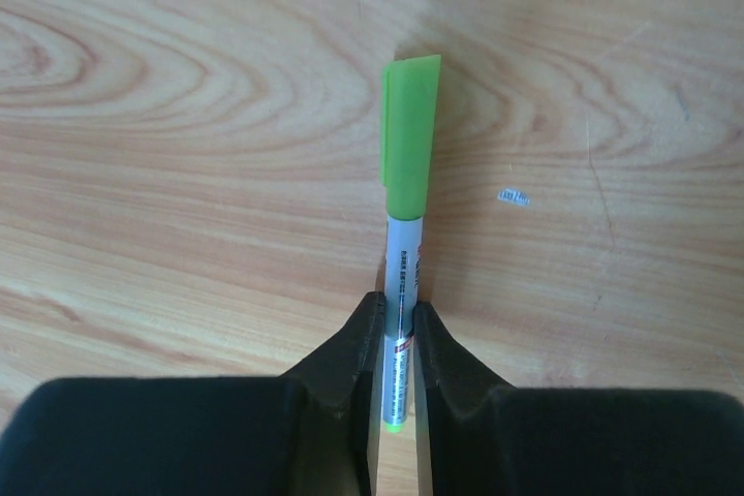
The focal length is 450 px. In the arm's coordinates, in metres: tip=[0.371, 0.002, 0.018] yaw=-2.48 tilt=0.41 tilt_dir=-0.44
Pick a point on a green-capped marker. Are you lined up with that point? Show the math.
Green-capped marker: pixel (407, 155)
Going straight down, the gripper lands at: (402, 299)
Gap right in the image ≈ 0.004 m
Gap up in the image ≈ 0.054 m
Image right, in the arm's axes = (cos(yaw), sin(yaw)) = (cos(-2.48), sin(-2.48)) = (-0.789, -0.614)
Image up, in the arm's axes = (-sin(yaw), cos(yaw)) = (0.614, -0.789)
Move = gap right × image right + gap up × image up = 0.004 × (-0.789, -0.614) + 0.054 × (0.614, -0.789) = (0.030, -0.045) m
Target = tip + move = (0.371, 0.002) + (0.030, -0.045) = (0.401, -0.043) m
Distance to move = √(0.030² + (-0.045)²) = 0.054 m
Lined up (within 0.02 m)? 0.054 ≥ 0.02, so no
